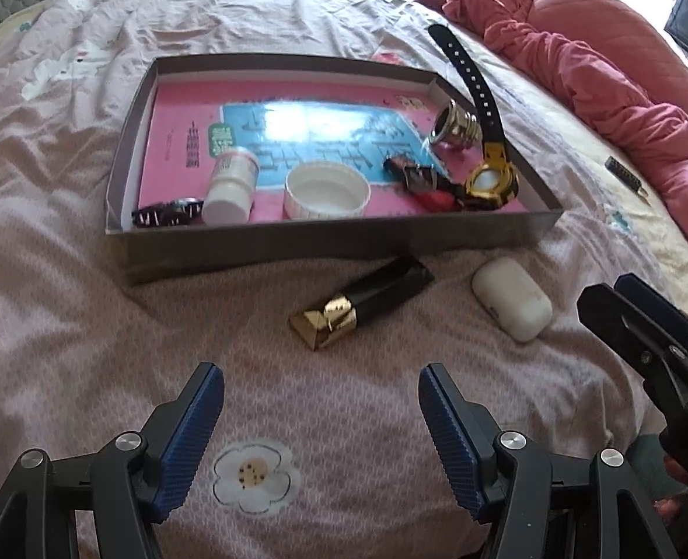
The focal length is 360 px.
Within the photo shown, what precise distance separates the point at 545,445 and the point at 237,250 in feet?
0.65

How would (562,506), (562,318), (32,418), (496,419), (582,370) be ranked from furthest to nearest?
(562,318) → (582,370) → (496,419) → (32,418) → (562,506)

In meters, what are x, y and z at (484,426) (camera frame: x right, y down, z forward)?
(0.036, 0.037, 0.081)

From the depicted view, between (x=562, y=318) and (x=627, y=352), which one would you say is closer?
(x=627, y=352)

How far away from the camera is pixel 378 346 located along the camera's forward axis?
0.592 ft

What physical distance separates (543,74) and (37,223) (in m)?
0.92

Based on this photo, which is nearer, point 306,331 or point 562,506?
point 562,506

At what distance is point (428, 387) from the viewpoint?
104 mm

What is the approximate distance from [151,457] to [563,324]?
0.822 ft

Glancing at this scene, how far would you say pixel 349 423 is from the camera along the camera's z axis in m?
0.15

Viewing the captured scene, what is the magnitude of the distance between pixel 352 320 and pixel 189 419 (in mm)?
107

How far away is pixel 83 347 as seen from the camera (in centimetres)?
13.1

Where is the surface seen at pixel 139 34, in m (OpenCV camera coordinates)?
(-0.268, -0.328, 0.340)

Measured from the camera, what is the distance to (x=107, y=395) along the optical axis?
0.405 feet

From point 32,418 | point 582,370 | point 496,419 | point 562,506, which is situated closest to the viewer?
point 562,506

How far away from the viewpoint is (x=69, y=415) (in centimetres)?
11.2

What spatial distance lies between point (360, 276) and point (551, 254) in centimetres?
17.0

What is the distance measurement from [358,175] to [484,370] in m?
0.14

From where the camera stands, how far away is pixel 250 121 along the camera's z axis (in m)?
0.26

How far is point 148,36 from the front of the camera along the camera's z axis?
1.128 feet

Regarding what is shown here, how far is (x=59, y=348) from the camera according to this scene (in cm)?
12.6

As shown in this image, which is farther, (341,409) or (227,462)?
(341,409)

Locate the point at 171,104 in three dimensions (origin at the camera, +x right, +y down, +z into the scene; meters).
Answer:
(-0.143, -0.147, 0.251)
